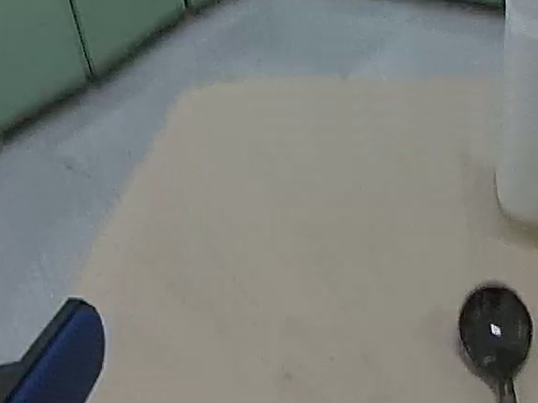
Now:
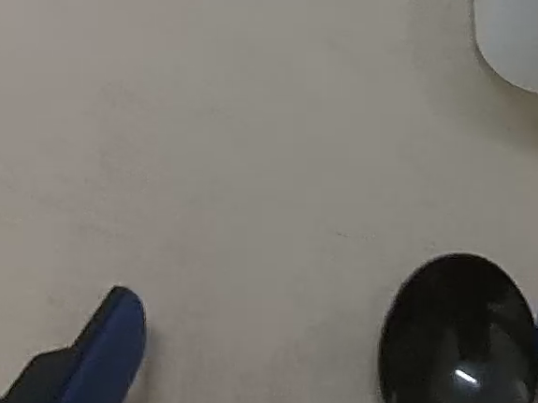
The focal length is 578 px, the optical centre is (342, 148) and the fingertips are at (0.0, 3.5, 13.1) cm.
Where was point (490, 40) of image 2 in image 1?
[503, 195]
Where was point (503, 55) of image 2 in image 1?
[510, 202]
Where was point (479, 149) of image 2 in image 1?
[500, 247]
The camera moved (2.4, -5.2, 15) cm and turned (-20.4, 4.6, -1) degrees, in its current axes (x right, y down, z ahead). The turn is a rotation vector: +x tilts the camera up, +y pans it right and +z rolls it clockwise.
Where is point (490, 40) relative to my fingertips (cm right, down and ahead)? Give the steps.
Match in image 1: (503, 195)
Lens distortion: too large to triangulate
Depth by eye ≈ 15.8 cm
Right of the camera ≈ 4.2 cm
Down from the camera ≈ -3.1 cm
From the fingertips = (right, down, depth) - fingertips = (4.2, -3.1, 15.8) - (0.0, 3.5, 13.1) = (4.2, -6.6, 2.7) cm
Is that point where the fingertips would close? no
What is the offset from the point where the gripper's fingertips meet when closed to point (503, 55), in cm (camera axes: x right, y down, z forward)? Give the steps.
Match in image 1: (510, 202)
Lens distortion: too large to triangulate
Depth by eye ≈ 15.5 cm
Right of the camera ≈ 4.5 cm
Down from the camera ≈ -2.6 cm
From the fingertips = (right, down, depth) - fingertips = (4.5, -2.6, 15.5) - (0.0, 3.5, 13.1) = (4.5, -6.1, 2.4) cm
Is that point where the fingertips would close? no
